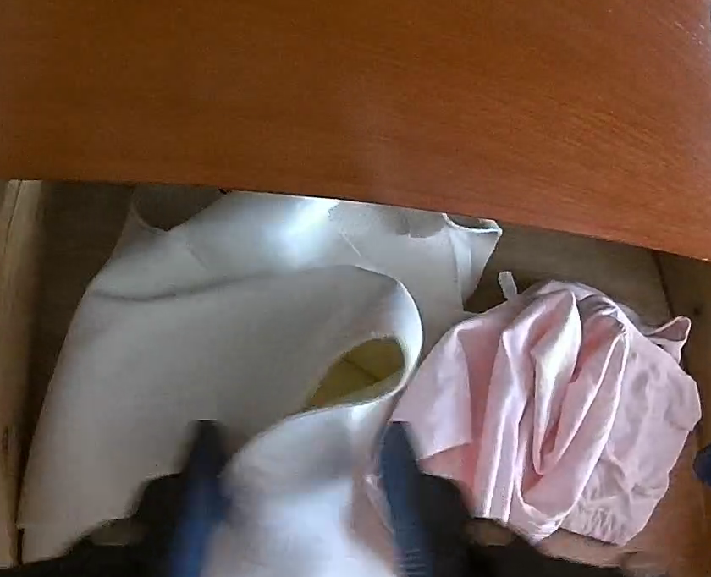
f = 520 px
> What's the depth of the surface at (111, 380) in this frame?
12.1 cm
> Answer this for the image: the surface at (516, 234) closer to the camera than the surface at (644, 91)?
no
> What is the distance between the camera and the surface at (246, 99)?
7.4 cm
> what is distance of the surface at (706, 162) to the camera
9.8 cm
